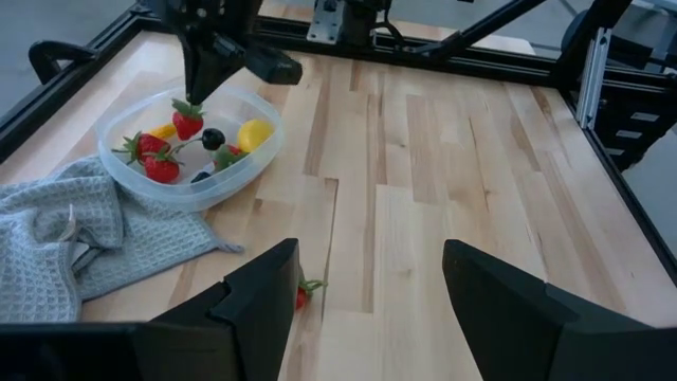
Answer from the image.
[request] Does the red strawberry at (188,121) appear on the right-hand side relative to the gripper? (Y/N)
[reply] N
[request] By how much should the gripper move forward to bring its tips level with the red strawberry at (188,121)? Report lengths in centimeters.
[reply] 28.0
